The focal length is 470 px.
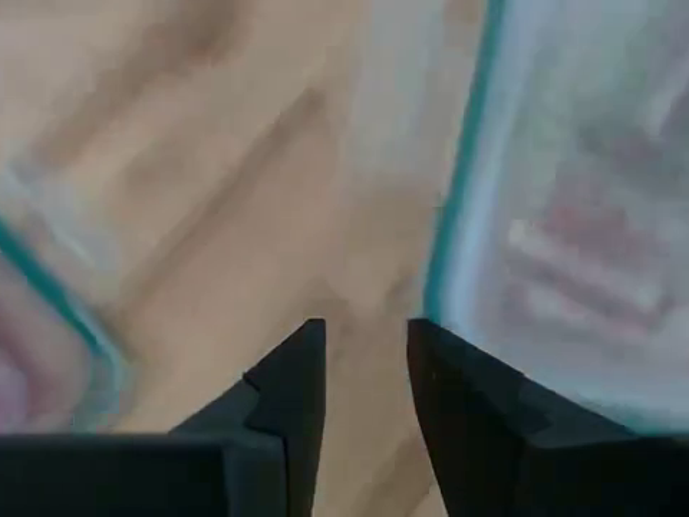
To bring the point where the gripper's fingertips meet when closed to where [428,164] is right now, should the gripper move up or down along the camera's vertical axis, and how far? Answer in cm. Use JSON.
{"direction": "up", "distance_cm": 6.0}

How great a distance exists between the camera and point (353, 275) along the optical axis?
194 millimetres

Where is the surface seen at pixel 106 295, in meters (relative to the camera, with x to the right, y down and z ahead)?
(-0.101, 0.016, 0.194)

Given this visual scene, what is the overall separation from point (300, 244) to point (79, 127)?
0.12 meters

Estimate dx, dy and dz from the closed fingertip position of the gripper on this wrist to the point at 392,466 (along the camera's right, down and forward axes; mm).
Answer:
(12, 62, 72)

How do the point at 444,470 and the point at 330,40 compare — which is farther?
the point at 330,40

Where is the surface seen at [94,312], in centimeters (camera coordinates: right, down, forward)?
(-10.6, 2.3, 19.3)

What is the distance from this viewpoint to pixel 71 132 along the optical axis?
0.679ft

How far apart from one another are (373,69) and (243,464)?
20.0 centimetres

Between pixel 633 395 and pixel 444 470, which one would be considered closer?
pixel 444 470

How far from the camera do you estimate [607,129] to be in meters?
0.20

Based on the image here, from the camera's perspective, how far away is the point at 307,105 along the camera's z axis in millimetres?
207

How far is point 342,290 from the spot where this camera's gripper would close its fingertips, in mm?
84

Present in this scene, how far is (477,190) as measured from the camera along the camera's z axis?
19.9cm

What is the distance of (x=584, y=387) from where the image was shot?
185 mm

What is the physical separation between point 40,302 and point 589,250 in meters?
0.23

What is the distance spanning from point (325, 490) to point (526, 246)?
5.01 inches

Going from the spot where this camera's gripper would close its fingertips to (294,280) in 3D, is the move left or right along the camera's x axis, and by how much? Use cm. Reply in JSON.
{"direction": "left", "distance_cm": 2.7}

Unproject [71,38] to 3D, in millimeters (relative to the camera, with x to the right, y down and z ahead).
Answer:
(-130, -105, 215)

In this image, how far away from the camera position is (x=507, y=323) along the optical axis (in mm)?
189

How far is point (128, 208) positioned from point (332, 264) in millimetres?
93

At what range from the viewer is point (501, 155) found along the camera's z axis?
201 millimetres

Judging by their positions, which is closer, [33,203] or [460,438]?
[460,438]

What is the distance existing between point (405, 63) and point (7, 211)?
0.622 feet

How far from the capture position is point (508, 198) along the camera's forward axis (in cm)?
19.8
